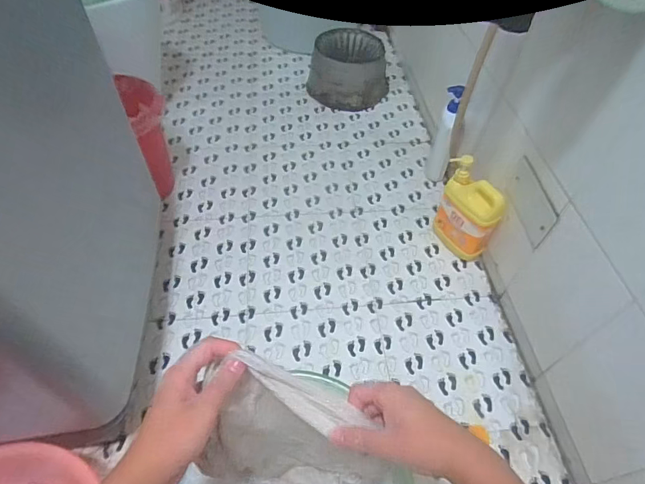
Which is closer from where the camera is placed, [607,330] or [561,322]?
[607,330]

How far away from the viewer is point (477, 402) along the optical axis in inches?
32.93

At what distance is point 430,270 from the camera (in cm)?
103.7

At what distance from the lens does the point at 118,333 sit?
729mm

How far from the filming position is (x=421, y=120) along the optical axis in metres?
1.39

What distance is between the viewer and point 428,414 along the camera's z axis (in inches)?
14.65

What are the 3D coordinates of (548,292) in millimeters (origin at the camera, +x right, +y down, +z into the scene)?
(439, 98, 793)

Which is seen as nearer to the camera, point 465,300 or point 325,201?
point 465,300

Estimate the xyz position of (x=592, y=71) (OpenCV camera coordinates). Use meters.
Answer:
(0.432, -0.271, 0.649)

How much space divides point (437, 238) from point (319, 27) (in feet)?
3.47

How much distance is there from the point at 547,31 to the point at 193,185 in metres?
0.94

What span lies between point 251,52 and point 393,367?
1.35 m

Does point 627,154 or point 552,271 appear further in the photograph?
point 552,271

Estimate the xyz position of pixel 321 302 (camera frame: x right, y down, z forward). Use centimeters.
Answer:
(-0.2, 14.2, 96.9)

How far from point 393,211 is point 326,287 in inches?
12.44

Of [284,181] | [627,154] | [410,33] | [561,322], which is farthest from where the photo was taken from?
[410,33]

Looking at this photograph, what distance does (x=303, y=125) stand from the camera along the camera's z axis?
1.39 metres

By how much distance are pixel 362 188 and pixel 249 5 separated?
1236 mm

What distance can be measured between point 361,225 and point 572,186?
1.743 feet

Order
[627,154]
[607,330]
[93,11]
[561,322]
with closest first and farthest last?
[627,154] < [607,330] < [561,322] < [93,11]

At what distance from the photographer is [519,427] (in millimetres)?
810

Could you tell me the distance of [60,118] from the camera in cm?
60.2

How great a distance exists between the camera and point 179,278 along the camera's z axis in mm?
1003
